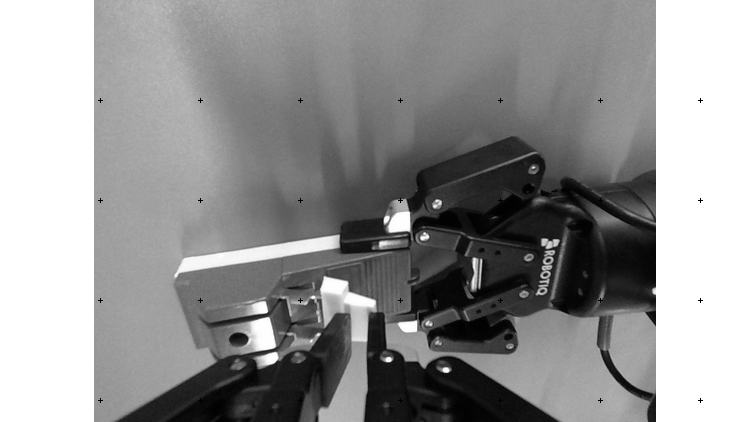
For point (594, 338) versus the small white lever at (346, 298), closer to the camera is the small white lever at (346, 298).
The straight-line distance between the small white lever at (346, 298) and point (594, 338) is 26.4 cm.
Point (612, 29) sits 18.8 cm from the camera.
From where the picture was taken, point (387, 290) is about 18.7 cm away.
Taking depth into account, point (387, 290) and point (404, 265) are 1.7 cm apart.
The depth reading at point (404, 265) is 18.4 cm.
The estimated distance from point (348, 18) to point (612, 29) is 14.9 cm.
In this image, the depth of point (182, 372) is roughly 21.2 cm.
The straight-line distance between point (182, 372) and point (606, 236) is 25.5 cm.
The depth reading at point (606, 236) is 16.4 cm.
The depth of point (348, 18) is 15.6 cm.
